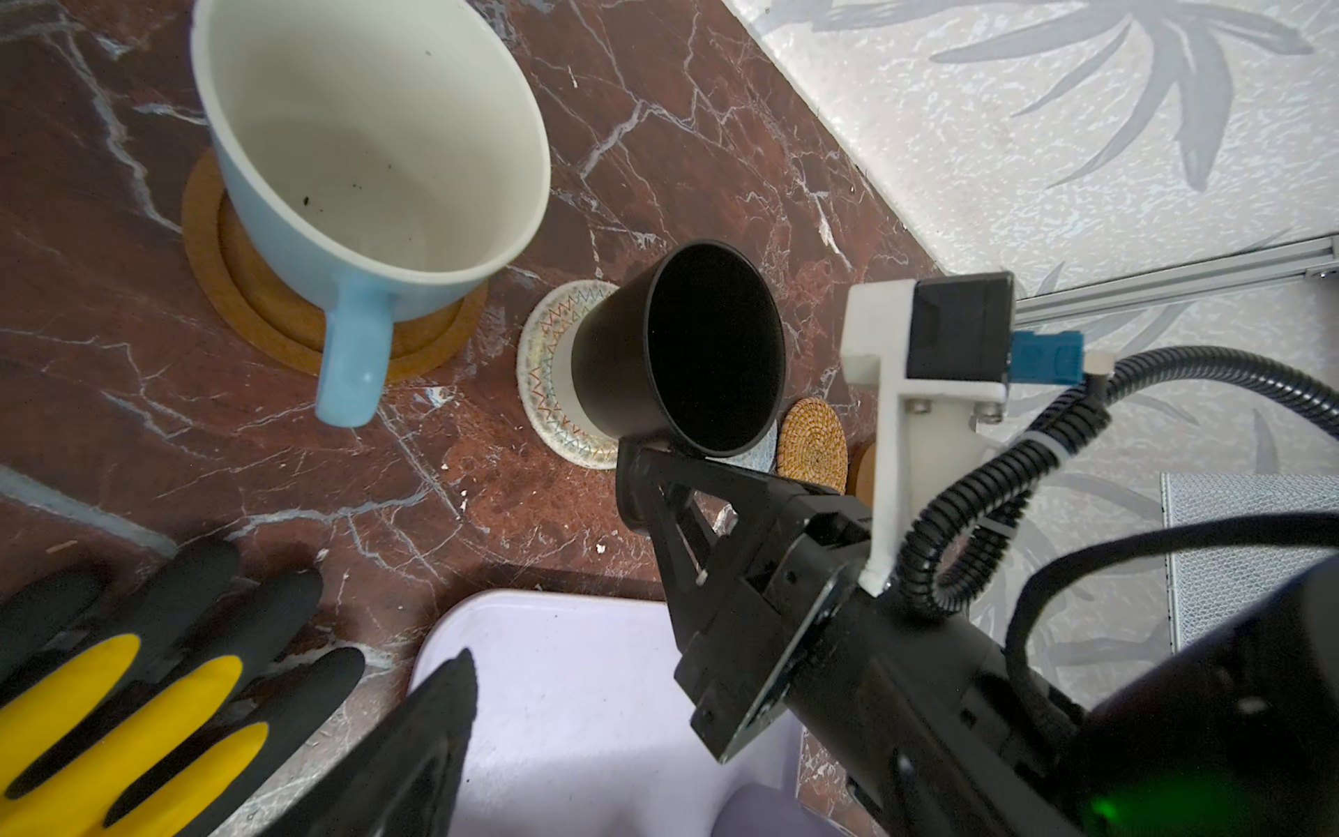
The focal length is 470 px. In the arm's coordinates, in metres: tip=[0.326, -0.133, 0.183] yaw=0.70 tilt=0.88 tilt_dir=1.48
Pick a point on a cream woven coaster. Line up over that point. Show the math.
Cream woven coaster: pixel (539, 363)
Spot straight below the gripper: (425, 562)
Gap right in the image ≈ 0.050 m
Gap up in the image ≈ 0.095 m
Image right, in the arm's axes = (cos(yaw), sin(yaw)) = (cos(0.70), sin(0.70)) = (0.765, 0.644)
Image up, in the arm's axes = (-sin(yaw), cos(yaw)) = (-0.644, 0.765)
Move = gap right * image right + gap up * image up = 0.050 * (0.765, 0.644) + 0.095 * (-0.644, 0.765) = (-0.023, 0.105) m
New position = tip + move = (0.326, -0.133) + (-0.023, 0.105) = (0.303, -0.028) m
Distance to move = sqrt((-0.023)^2 + 0.105^2) = 0.107 m
Lined up before the move (within 0.02 m)? 0.107 >= 0.02, so no
